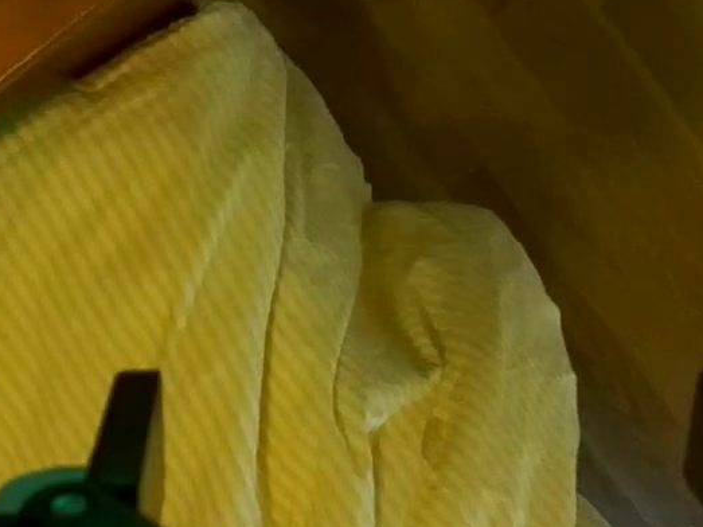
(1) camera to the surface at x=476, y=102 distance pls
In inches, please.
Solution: around 50.7 in
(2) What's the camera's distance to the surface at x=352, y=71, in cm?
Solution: around 127.2 cm
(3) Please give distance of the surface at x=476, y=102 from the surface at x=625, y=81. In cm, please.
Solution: around 18.8 cm
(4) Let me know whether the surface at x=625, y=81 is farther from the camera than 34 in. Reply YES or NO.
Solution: YES
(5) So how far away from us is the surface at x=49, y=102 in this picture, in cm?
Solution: around 46.4 cm
